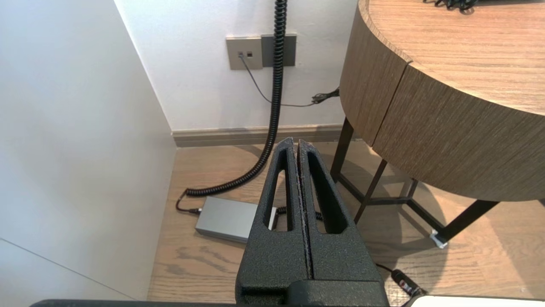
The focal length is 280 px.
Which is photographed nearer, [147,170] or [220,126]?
[147,170]

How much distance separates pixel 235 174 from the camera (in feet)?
2.921

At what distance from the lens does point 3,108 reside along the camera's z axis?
319mm

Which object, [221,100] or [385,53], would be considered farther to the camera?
[221,100]

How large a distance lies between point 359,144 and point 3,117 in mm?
904

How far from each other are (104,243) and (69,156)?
18.5 centimetres

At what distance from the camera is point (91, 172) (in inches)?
18.82

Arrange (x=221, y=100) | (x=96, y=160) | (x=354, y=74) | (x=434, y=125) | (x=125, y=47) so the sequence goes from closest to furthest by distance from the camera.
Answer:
1. (x=434, y=125)
2. (x=354, y=74)
3. (x=96, y=160)
4. (x=125, y=47)
5. (x=221, y=100)

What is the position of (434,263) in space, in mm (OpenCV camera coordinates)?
(422, 281, 715)

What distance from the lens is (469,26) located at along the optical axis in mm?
356

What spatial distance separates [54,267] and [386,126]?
0.502m

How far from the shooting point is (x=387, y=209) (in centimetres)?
82.2

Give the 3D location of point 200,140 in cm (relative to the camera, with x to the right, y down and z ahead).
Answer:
(-24.6, -5.4, 93.7)

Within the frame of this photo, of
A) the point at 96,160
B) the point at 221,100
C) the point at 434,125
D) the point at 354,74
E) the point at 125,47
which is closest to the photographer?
the point at 434,125

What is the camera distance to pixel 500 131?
0.275 metres

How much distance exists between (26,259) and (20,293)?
0.127ft

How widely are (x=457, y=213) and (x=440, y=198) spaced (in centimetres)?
6.1

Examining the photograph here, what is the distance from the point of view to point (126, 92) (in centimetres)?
61.3

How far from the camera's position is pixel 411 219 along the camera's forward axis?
79.7cm

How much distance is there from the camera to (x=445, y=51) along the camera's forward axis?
32.0 cm

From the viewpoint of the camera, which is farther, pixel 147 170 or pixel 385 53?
pixel 147 170

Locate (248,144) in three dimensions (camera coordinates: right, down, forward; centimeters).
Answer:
(-8.6, -4.1, 96.3)

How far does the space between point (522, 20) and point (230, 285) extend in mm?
740
